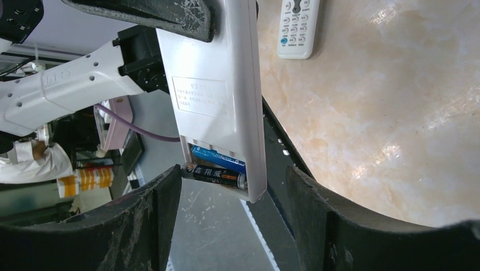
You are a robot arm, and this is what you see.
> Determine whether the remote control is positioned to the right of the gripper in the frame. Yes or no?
yes
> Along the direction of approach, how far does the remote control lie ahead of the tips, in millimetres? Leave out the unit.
202
